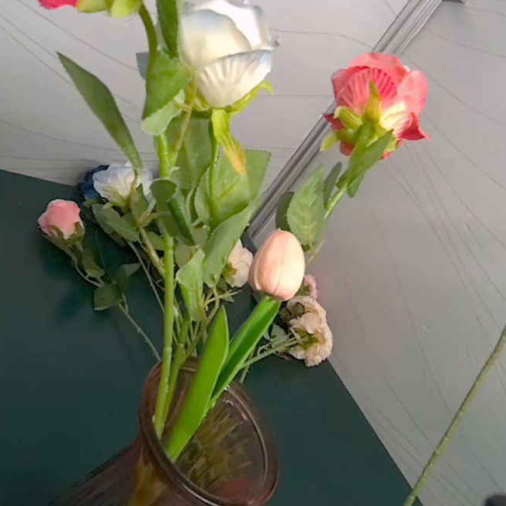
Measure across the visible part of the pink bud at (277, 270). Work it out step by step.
True size ≈ 4.1 cm
Endpoints: (269, 295), (291, 233)
Apparent size = √((291 − 269)² + (295 − 233)²) = 66 px
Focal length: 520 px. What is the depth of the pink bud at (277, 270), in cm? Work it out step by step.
Distance from the camera = focal length × true size / apparent size = 520 × 4.1 / 66 = 32.3 cm
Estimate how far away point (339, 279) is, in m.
0.983
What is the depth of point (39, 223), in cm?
68.1
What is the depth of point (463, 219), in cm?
84.0
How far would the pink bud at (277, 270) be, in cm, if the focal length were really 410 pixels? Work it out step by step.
Distance from the camera = focal length × true size / apparent size = 410 × 4.1 / 66 = 25.5 cm
